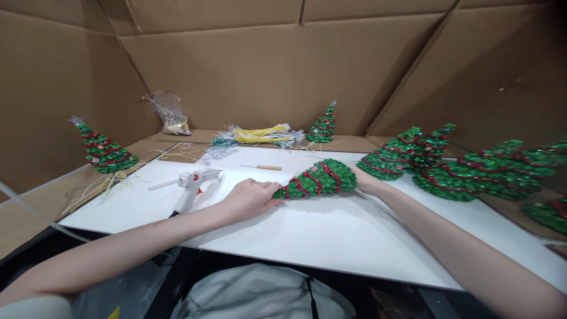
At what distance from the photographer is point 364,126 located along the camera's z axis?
66.9 centimetres

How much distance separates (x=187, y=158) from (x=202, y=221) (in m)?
0.319

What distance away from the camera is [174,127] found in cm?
53.0

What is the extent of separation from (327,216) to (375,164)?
23.4cm

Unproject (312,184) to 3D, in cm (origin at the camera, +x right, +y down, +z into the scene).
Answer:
(5.4, 6.7, 30.8)

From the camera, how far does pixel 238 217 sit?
0.231 m

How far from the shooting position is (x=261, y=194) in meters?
0.244

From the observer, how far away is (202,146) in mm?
494

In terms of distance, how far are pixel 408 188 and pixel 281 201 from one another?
33.4 centimetres

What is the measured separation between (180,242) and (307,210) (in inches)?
9.26

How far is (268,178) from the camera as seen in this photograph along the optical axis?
0.387 m

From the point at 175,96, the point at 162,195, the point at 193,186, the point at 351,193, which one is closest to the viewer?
the point at 193,186

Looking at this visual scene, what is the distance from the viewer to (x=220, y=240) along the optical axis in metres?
0.228

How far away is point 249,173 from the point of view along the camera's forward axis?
1.297ft

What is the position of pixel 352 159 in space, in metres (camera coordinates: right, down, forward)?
(0.213, 0.000, 0.518)

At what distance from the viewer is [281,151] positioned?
1.725 feet

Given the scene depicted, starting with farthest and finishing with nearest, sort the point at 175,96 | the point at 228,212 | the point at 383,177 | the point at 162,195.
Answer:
1. the point at 175,96
2. the point at 383,177
3. the point at 162,195
4. the point at 228,212

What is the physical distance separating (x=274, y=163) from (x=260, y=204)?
22.4 centimetres

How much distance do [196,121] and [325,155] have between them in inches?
23.22

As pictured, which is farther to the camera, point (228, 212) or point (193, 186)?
point (193, 186)

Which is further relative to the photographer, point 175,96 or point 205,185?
point 175,96

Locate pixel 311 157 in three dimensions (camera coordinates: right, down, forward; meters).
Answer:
(0.089, -0.007, 0.506)
